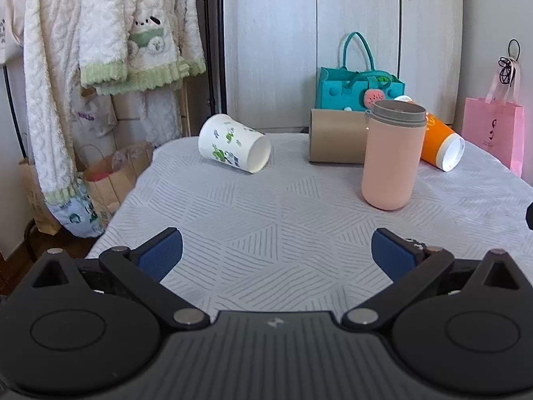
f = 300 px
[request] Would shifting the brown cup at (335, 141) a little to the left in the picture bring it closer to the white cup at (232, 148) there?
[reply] yes
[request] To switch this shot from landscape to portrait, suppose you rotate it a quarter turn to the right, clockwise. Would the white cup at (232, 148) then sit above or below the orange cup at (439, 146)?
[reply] above
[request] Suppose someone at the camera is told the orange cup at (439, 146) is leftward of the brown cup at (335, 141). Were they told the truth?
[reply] no
